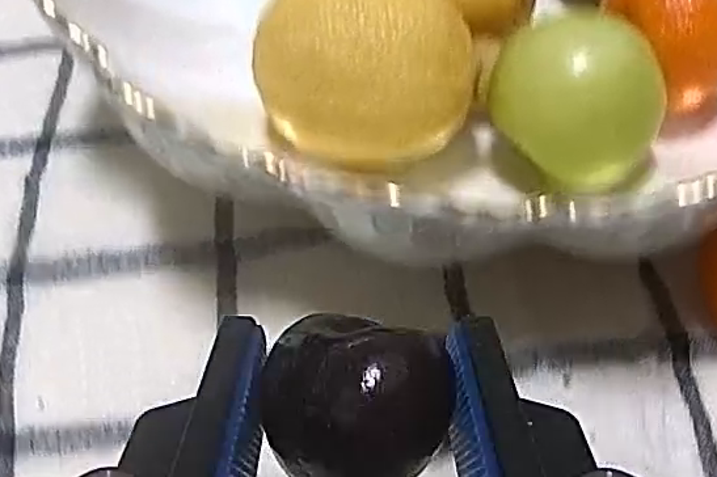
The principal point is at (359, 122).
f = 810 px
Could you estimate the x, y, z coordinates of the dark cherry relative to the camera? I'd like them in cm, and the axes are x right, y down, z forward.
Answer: (0.0, 3.4, 10.2)
